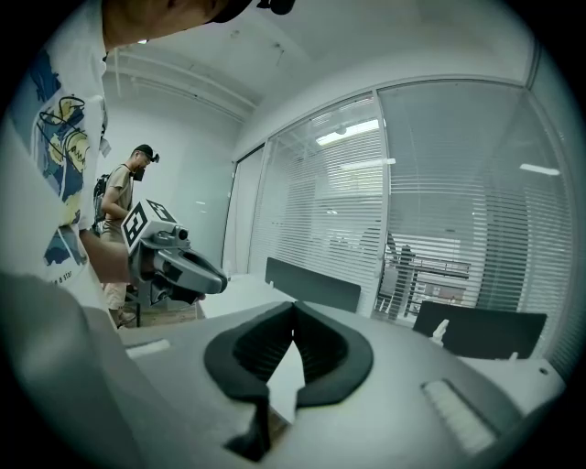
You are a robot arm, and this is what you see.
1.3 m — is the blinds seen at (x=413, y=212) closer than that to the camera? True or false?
True
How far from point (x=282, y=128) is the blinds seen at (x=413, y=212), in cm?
143.7 cm
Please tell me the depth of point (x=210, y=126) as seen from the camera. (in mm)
1775 mm
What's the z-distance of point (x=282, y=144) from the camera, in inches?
50.7 in
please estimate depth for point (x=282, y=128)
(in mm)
1280 mm
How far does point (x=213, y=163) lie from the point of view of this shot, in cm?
192.1 cm
